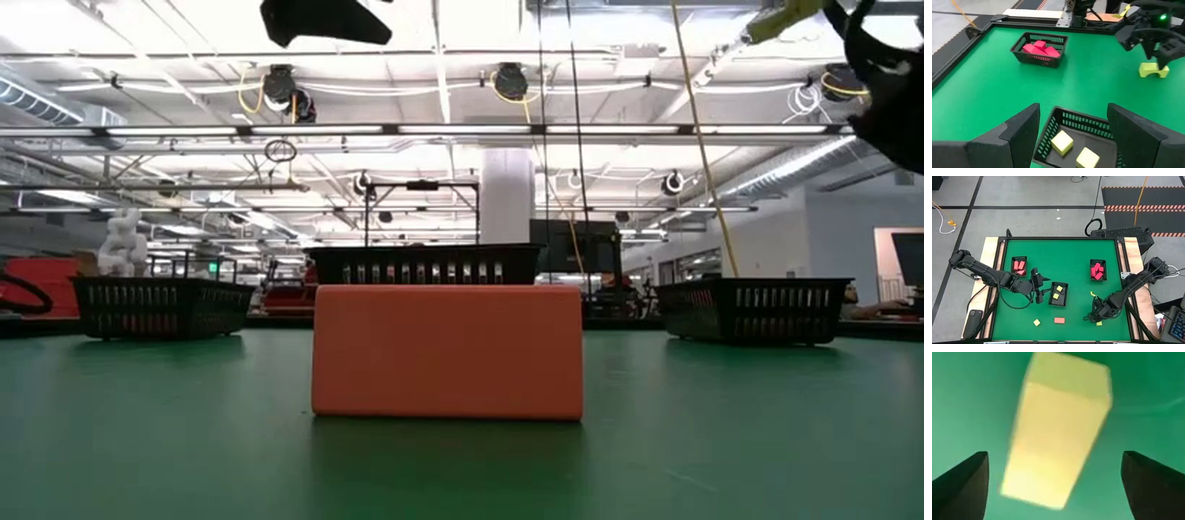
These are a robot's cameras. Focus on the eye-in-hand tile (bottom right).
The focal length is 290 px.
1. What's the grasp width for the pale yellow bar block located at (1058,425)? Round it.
3 cm
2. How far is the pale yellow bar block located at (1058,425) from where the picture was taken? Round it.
11 cm
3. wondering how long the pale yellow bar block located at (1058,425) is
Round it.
7 cm
